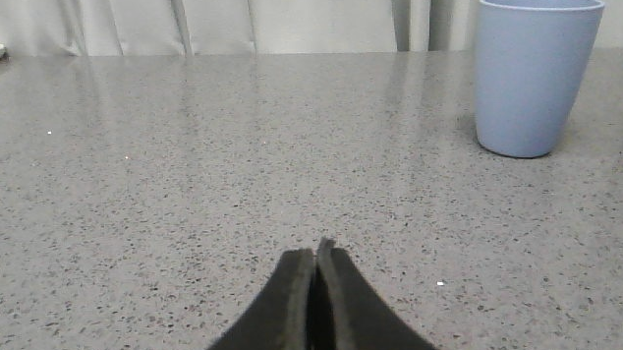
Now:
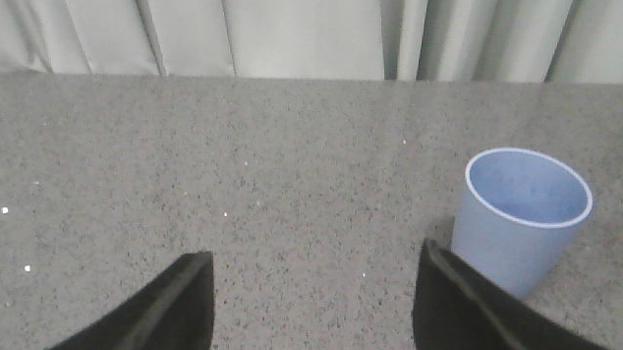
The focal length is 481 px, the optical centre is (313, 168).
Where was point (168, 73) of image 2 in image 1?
[194, 51]
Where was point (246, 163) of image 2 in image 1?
[267, 94]
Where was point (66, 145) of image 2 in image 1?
[96, 88]
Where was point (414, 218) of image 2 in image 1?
[435, 117]
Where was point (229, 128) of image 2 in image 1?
[250, 78]
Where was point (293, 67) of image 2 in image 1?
[310, 44]
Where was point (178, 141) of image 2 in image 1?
[202, 84]
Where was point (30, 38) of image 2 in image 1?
[70, 24]
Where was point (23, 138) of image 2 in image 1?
[56, 85]
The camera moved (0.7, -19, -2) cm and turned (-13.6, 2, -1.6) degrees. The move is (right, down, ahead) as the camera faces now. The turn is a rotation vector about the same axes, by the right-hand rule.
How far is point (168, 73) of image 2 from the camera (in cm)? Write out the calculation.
In image 1: (194, 51)
Lens distortion: small
Without the rotation = (194, 51) rotated by (13.6, -2, 1.6) degrees = (169, -86)
Disparity in y = -86 - 73 = -159 px
Pixels from centre = -86 - 168 = -254 px
Depth = (focal length * move down - pixels from centre * move ahead) / disparity = (481 * (-19) - (-254) * (-2)) / (-159) = (-9139 - 508) / (-159) = -9647 / (-159) = 60.7 cm
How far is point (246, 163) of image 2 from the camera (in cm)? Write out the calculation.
In image 1: (267, 94)
Lens distortion: small
Without the rotation = (267, 94) rotated by (13.6, -2, 1.6) degrees = (250, -32)
Disparity in y = -32 - 163 = -195 px
Pixels from centre = -32 - 168 = -200 px
Depth = (focal length * move down - pixels from centre * move ahead) / disparity = (481 * (-19) - (-200) * (-2)) / (-195) = (-9139 - 400) / (-195) = -9539 / (-195) = 48.9 cm
